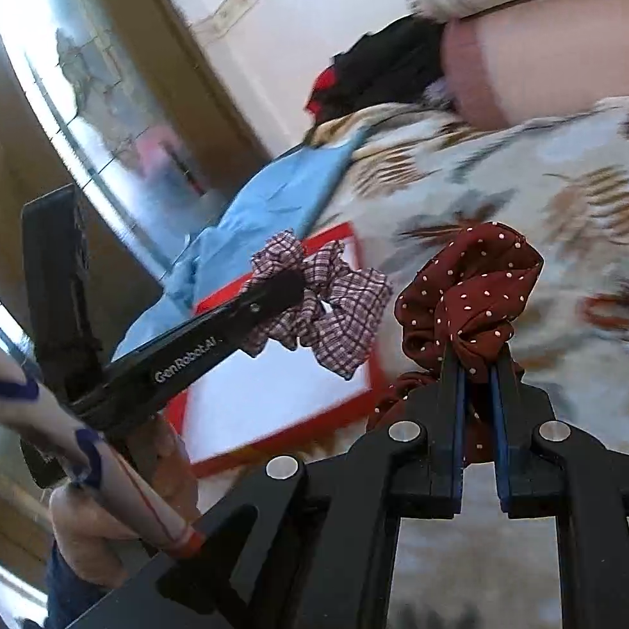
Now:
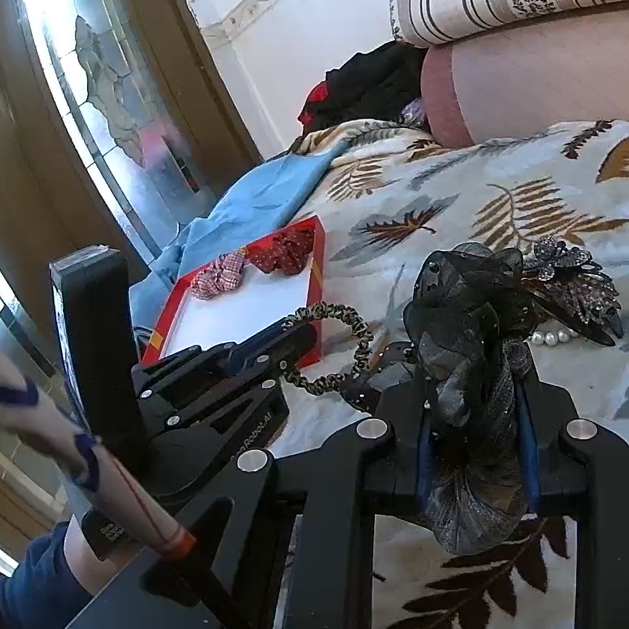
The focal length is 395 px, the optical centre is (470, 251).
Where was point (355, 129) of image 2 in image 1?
[373, 115]
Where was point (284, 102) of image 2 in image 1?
[288, 94]
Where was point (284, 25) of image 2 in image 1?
[281, 13]
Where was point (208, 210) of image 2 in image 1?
[218, 216]
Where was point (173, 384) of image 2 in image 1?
moved
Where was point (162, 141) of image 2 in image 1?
[161, 147]
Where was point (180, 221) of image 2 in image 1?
[190, 231]
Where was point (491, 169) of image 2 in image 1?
[544, 155]
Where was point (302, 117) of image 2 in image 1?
[309, 107]
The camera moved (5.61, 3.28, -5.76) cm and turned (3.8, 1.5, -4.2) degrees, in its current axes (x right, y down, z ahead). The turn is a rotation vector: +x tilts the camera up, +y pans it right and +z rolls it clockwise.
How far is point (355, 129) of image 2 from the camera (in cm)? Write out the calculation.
In image 1: (373, 115)
Lens distortion: too large to triangulate
Estimated depth ≈ 77.6 cm
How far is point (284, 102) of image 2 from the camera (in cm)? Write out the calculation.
In image 1: (288, 94)
Lens distortion: too large to triangulate
Estimated depth ≈ 120.8 cm
